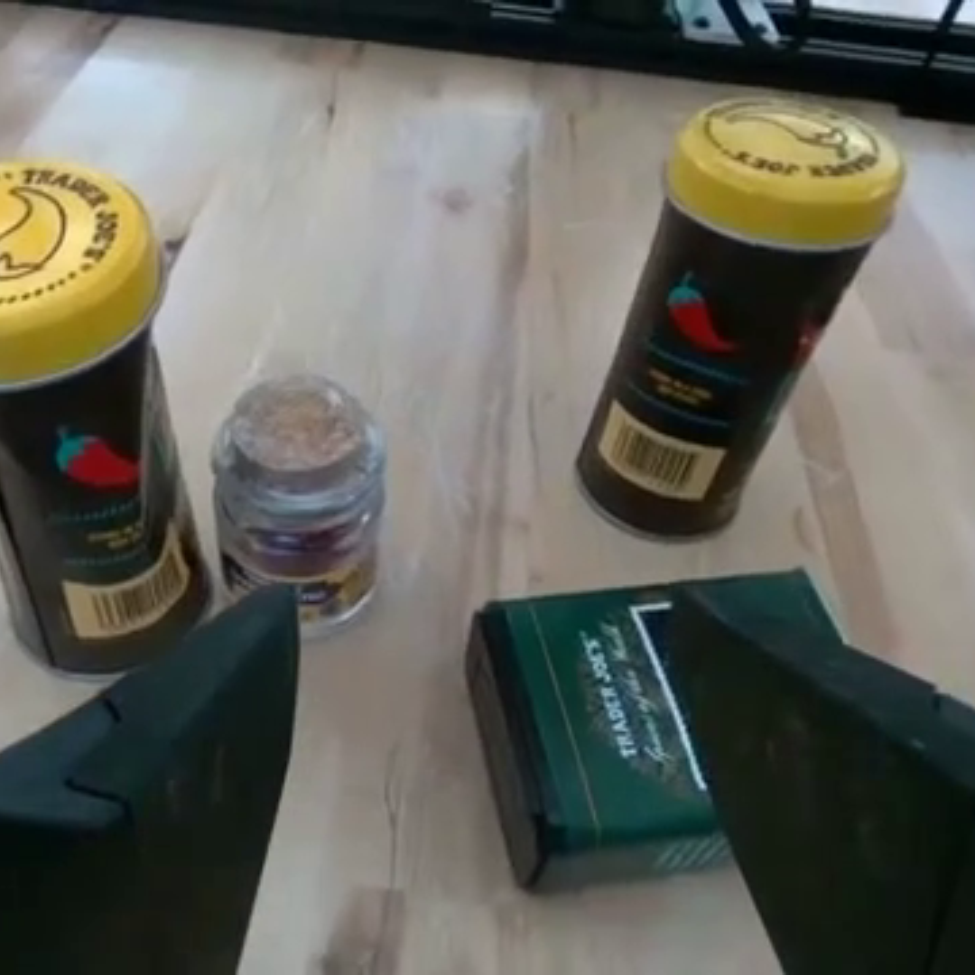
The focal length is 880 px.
What left/right and up/down correction puts the green tin at x=640, y=729 dead ahead of the jaws? Round it.
You'd go 4 cm right and 5 cm down.
How far must the end effector move forward until its tips are level with the green tin at x=640, y=729? Round it.
The green tin at x=640, y=729 is 5 cm ahead.
